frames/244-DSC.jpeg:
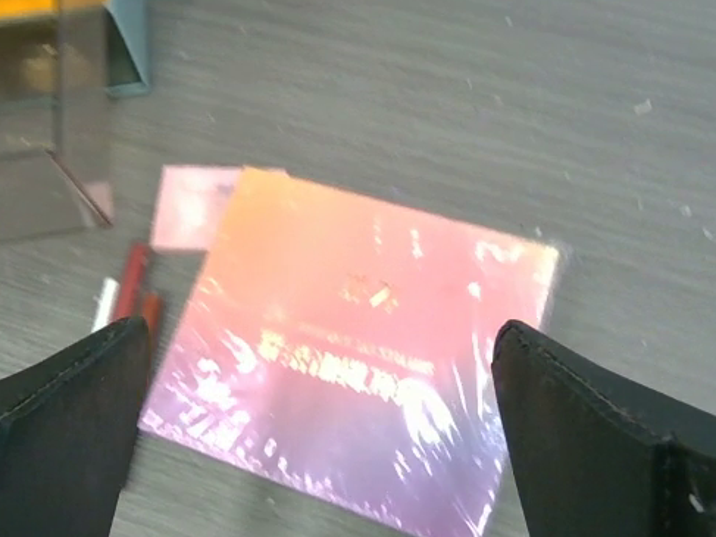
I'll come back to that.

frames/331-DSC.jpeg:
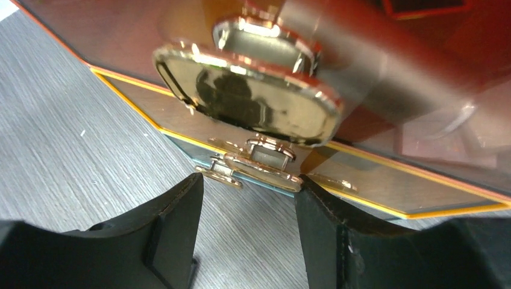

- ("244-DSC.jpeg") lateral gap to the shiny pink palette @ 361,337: 2cm right.
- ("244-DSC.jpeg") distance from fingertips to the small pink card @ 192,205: 23cm.
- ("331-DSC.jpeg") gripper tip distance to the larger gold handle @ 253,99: 10cm.
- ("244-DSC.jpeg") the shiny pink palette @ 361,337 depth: 31cm.
